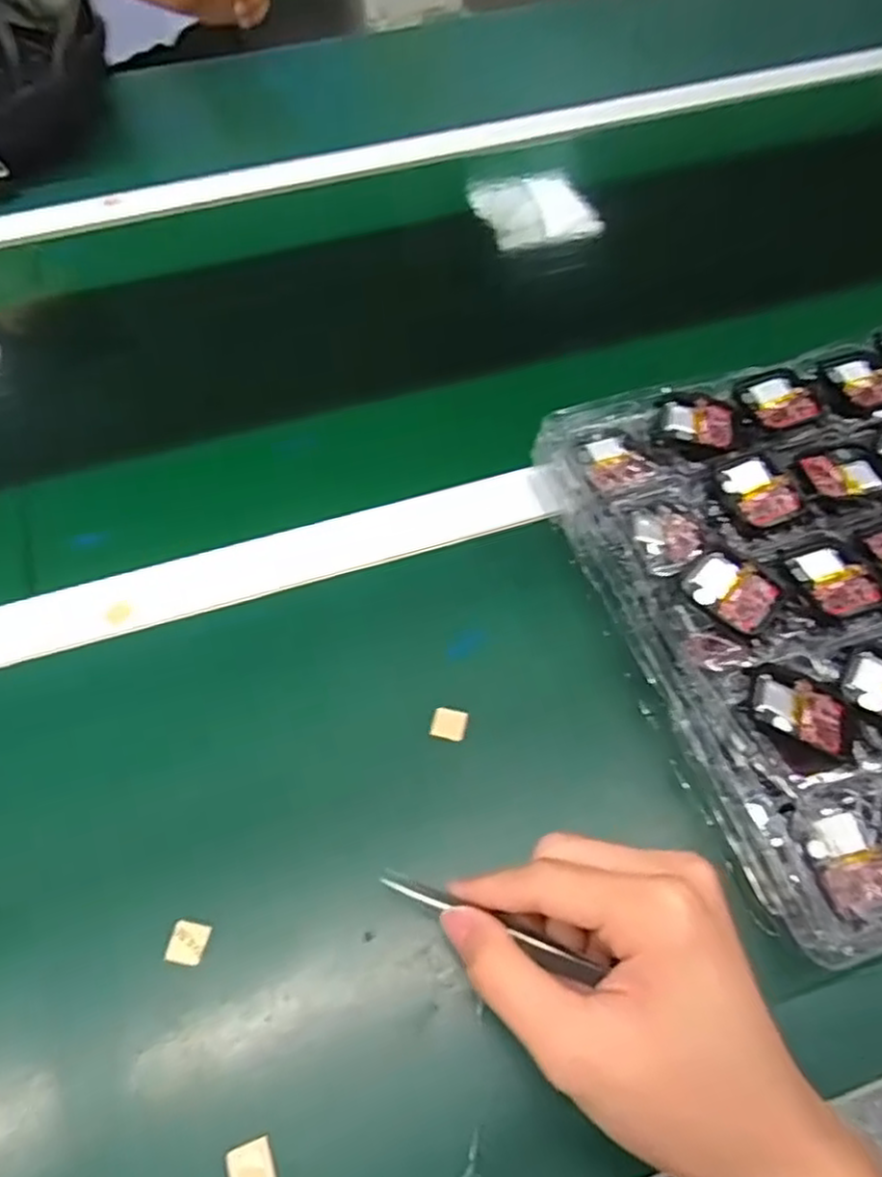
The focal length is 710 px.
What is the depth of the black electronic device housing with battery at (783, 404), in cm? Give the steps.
Edges: (736, 400), (819, 401)
Physical size ≈ 4.6 cm
Size in pixels = √((819 - 736)² + (401 - 400)²) = 83 px
Distance from the camera = focal length · physical size / size in pixels = 710 · 4.6 / 83 = 39.3 cm
